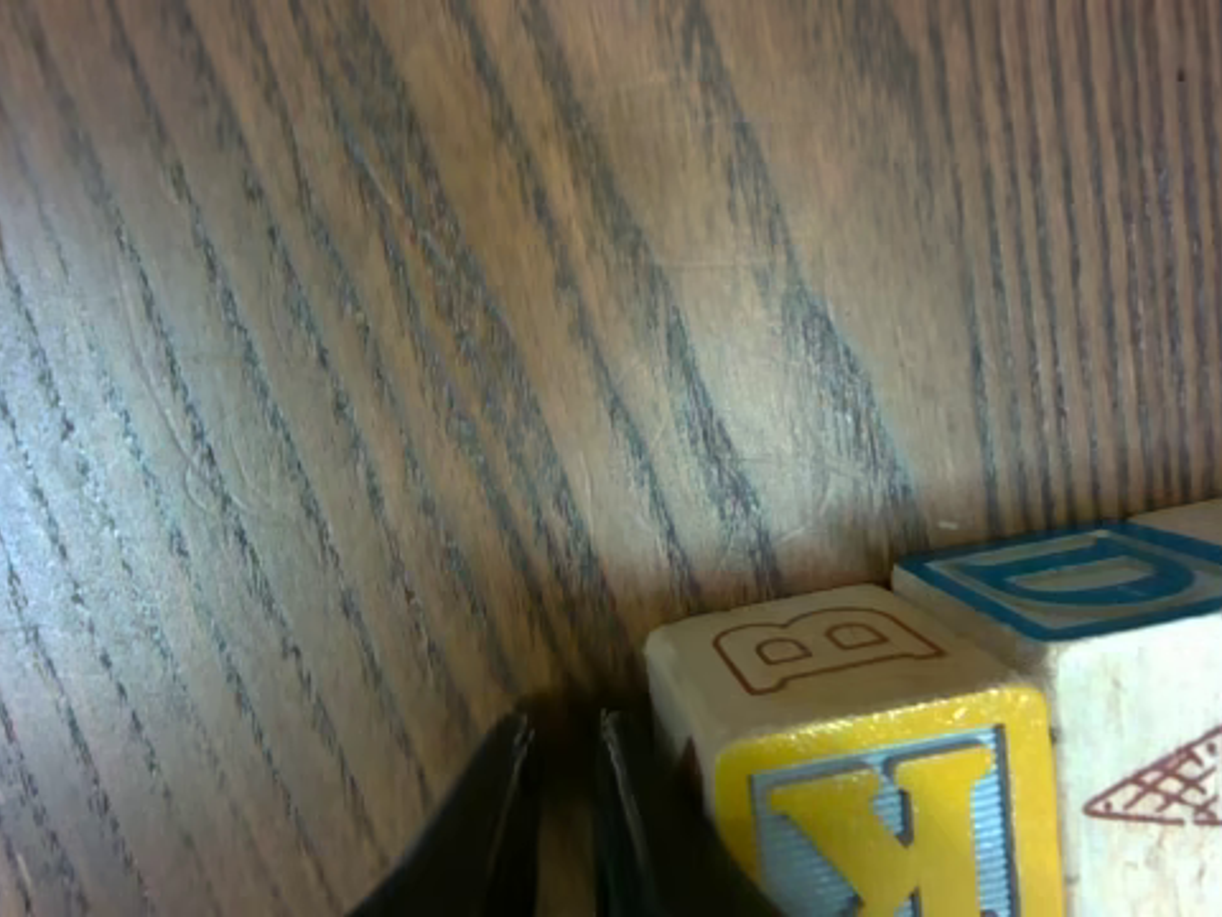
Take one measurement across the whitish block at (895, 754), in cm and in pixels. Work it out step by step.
Physical size ~ 3.1 cm
Opposite edges: (698, 768), (1046, 744)
Size in the image = sqrt((1046 - 698)**2 + (768 - 744)**2) = 349 px
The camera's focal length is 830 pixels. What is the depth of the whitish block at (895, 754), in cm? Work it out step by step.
Depth = focal length * physical size / size in the image = 830 * 3.1 / 349 = 7.4 cm
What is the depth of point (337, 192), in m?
0.089
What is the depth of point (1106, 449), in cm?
9.8
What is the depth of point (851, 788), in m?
0.070
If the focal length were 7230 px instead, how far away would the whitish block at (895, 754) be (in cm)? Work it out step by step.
Depth = focal length * physical size / size in the image = 7230 * 3.1 / 349 = 64.2 cm
